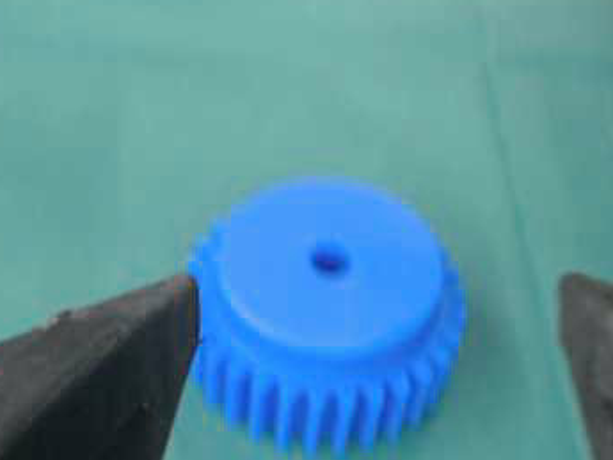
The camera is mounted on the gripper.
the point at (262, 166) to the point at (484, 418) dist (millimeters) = 140
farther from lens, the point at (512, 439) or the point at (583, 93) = point at (583, 93)
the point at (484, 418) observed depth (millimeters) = 364
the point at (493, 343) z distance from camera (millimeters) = 387
